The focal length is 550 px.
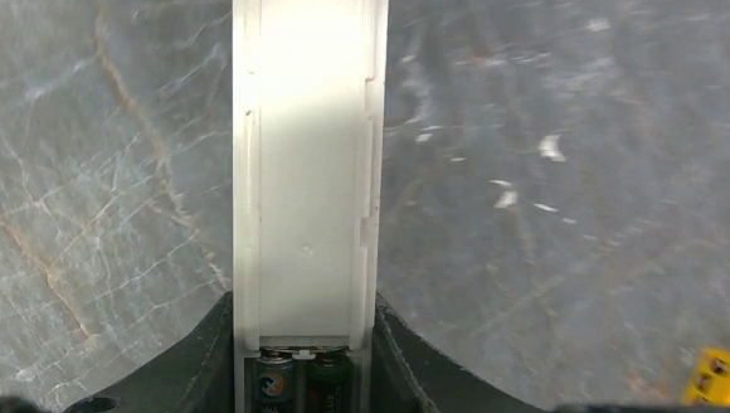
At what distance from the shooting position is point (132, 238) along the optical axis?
0.170m

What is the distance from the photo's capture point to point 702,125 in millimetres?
234

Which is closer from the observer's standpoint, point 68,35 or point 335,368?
point 335,368

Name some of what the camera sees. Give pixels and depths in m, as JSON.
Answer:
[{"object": "remote control", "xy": [310, 161], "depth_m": 0.109}]

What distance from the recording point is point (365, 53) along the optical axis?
0.108 metres

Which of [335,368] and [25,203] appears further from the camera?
[25,203]

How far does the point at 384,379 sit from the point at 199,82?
112mm

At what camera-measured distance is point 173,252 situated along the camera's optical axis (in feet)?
0.574

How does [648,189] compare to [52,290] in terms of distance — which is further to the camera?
[648,189]

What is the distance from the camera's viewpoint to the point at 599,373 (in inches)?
9.63

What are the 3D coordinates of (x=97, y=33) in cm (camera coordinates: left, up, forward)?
(7.9, 5.1, 15.6)

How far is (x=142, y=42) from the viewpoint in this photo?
0.525 ft

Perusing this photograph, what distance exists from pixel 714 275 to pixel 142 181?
9.55 inches

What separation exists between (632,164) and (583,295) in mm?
56

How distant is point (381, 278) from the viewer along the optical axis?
0.660ft

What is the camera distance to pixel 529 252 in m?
0.220

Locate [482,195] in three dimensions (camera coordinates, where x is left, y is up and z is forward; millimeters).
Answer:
(-43, 4, 208)
